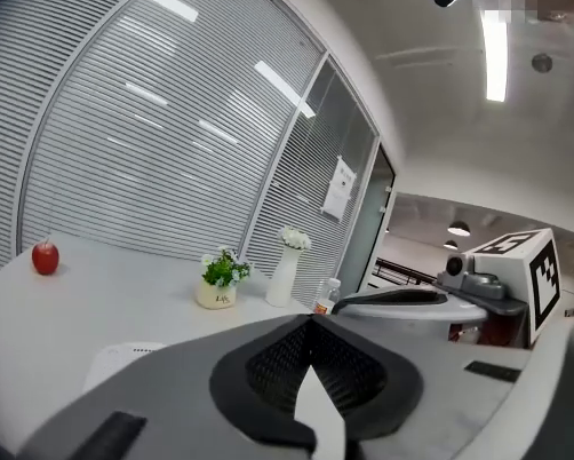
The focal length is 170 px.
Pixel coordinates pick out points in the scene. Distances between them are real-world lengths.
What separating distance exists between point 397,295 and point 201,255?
928 mm

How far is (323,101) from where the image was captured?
1.115 metres

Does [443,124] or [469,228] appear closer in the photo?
[443,124]

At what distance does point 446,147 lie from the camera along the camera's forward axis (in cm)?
188.5

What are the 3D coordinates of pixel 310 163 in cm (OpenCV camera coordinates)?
(16.3, -48.6, 118.9)

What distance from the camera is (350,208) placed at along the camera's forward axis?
1.684 meters

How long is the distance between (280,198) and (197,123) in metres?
0.632

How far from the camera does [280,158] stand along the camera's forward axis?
1.026 m

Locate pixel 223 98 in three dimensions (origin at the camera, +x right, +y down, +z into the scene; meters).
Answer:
(-0.333, -0.646, 0.724)

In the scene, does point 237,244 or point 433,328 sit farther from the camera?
point 237,244

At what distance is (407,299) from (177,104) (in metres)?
0.988

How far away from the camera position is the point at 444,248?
345.9 cm

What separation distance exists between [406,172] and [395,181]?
0.883 feet

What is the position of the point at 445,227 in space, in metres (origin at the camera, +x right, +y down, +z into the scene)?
(3.834, -0.059, 3.180)

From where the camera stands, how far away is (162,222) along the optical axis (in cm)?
71.8

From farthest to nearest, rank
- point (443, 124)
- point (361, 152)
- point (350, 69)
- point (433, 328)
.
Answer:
point (443, 124)
point (361, 152)
point (350, 69)
point (433, 328)

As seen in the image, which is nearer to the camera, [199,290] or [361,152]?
[199,290]

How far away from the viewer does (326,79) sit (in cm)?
107.3

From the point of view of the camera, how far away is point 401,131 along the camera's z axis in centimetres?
207.8

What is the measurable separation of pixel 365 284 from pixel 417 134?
2756 mm

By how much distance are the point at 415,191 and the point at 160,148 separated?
2974 mm

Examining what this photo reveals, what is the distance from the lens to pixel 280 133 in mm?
980

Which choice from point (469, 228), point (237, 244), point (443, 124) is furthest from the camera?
point (469, 228)
